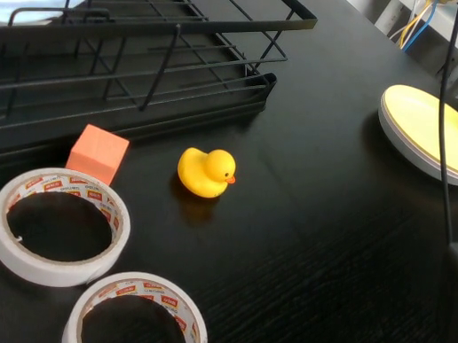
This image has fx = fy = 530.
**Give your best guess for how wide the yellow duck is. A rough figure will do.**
That'd be about 0.05 metres.

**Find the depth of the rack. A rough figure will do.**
That's 0.61 metres.

